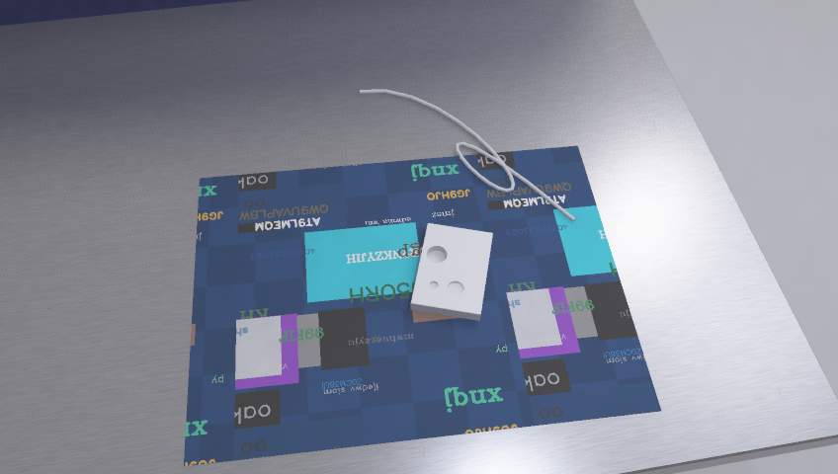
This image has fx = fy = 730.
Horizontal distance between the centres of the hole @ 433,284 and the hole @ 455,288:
2 centimetres
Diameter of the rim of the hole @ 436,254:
2 centimetres
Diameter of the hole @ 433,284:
1 centimetre
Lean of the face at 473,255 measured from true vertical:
90 deg
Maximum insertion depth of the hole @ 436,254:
1 centimetre
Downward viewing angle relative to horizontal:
56 deg
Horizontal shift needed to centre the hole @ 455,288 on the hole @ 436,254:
4 centimetres
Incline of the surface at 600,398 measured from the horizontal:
0 deg
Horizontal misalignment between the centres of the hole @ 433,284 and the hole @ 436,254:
4 centimetres
